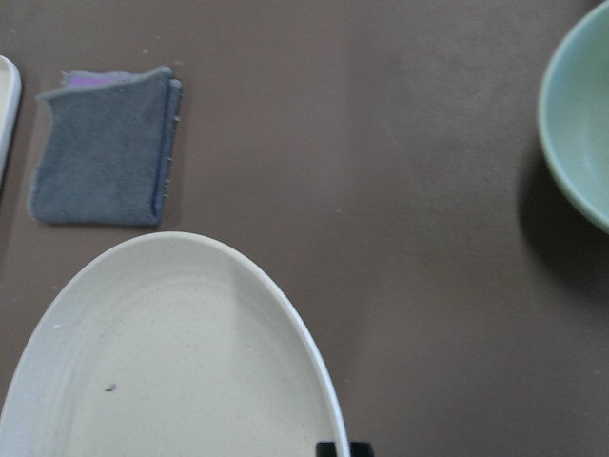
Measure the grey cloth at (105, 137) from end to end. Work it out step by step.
Actual size: about 12.7 cm
Opposite edges: (98, 222), (111, 73)
Size in the image = sqrt((111 - 98)^2 + (222 - 73)^2) = 150 px
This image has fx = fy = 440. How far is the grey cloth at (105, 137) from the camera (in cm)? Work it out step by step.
Depth = focal length * actual size / size in the image = 440 * 12.7 / 150 = 37.3 cm
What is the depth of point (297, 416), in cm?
18.1
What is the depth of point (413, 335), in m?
0.256
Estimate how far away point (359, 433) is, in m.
0.254
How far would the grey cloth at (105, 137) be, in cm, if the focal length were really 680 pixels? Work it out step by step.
Depth = focal length * actual size / size in the image = 680 * 12.7 / 150 = 57.6 cm
